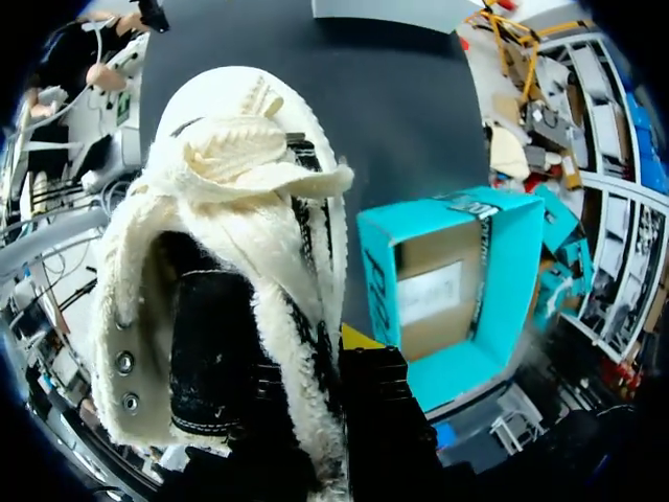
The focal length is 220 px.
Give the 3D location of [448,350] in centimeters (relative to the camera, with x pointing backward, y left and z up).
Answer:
(-47.8, -29.7, -26.6)

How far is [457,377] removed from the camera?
1.283 ft

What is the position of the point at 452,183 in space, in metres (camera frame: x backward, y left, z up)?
(-0.363, -0.220, 0.122)

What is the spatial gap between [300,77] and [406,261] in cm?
37.5

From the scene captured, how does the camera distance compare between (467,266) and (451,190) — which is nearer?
(451,190)

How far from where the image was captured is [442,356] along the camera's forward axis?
18.42 inches

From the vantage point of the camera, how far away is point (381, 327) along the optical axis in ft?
1.155

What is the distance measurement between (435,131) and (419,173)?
89mm

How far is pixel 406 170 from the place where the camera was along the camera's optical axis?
0.348 m

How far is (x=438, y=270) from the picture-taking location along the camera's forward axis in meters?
0.413

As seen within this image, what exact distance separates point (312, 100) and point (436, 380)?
612 millimetres

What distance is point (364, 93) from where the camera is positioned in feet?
0.986

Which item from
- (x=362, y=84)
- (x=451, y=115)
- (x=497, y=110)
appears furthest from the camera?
(x=497, y=110)

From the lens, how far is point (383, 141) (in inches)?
12.96

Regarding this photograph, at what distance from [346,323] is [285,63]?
1.626 feet

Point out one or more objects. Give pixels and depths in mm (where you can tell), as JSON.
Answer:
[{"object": "shoe", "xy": [241, 209]}, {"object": "open shoebox", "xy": [460, 283], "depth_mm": 430}]

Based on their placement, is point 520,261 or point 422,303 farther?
point 422,303

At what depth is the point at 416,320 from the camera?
445 mm
